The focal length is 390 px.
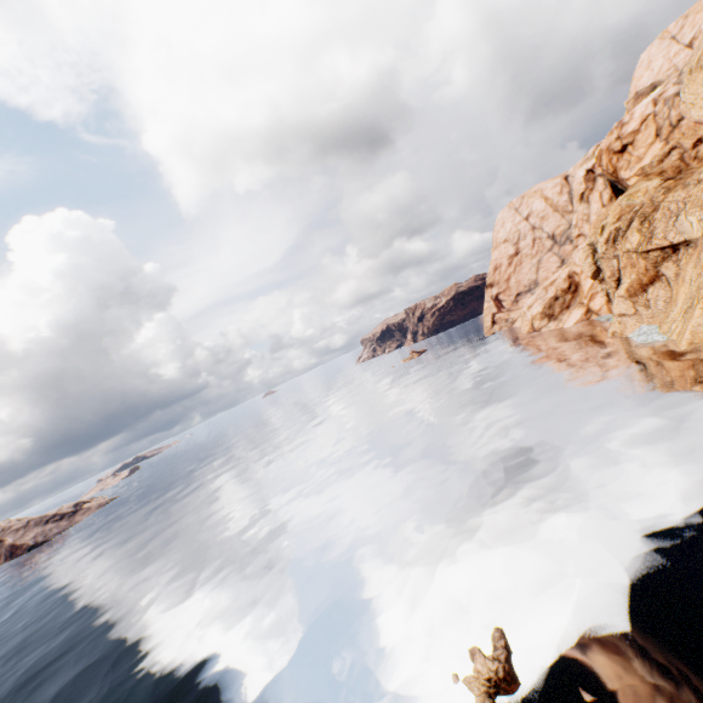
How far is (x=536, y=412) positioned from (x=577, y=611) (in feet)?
72.3

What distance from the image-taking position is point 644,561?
50.5ft

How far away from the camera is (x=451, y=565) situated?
20.7 m

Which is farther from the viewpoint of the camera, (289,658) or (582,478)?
(582,478)

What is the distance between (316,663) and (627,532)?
51.5 ft

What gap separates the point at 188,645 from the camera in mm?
25467

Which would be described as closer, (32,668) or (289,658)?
(289,658)

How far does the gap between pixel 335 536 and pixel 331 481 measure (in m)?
12.8

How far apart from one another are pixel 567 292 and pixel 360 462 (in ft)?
153

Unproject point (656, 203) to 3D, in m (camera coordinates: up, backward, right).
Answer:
(16.94, -43.00, 34.86)

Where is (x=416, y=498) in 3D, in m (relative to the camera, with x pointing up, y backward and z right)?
(-11.39, -29.87, 5.05)

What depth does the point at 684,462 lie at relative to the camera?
19.6 meters

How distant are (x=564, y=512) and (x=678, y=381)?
640 inches

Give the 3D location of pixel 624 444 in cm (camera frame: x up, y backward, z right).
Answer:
(-581, -2367, 1710)

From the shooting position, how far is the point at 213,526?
47.7m

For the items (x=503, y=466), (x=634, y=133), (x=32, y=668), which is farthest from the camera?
(x=634, y=133)

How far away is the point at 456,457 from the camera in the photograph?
110ft

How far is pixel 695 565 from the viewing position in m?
14.2

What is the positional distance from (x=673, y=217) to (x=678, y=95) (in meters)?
24.2

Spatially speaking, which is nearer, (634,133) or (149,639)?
(149,639)

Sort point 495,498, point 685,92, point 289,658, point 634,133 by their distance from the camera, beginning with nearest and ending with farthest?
point 289,658 < point 495,498 < point 685,92 < point 634,133

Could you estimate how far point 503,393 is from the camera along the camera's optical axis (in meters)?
44.4

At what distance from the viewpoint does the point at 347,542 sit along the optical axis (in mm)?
28499
